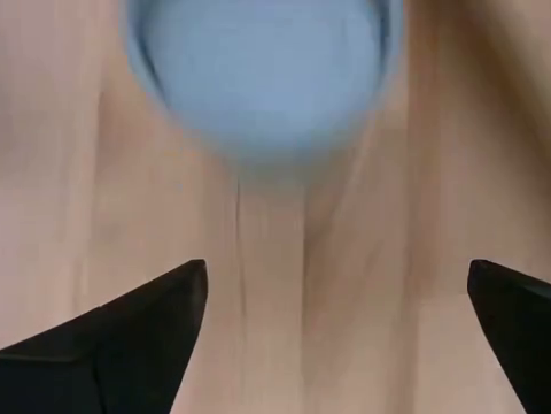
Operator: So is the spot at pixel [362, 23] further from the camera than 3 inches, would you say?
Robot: Yes.
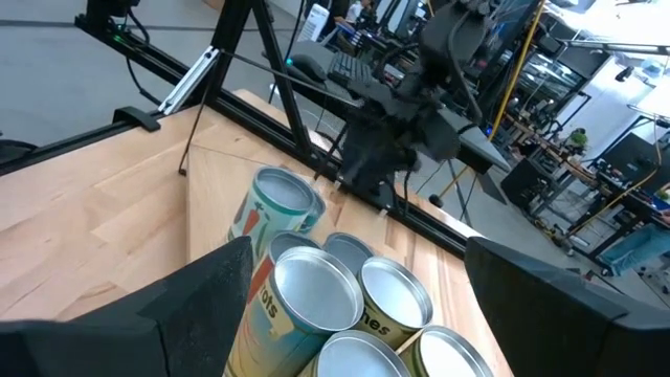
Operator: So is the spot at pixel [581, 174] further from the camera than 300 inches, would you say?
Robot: No.
